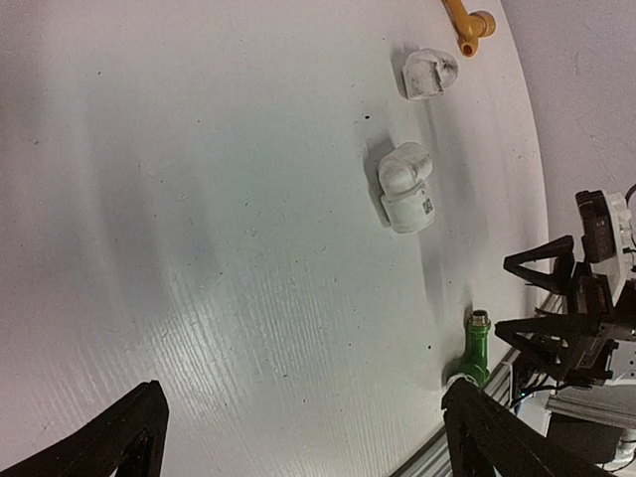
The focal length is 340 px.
Operator: Would the yellow faucet be right of centre in a horizontally flipped copy of this image?
Robot: no
Operator: If every pixel's y were replaced by height minus y, which side would the yellow faucet land on, left or right?
Robot: right
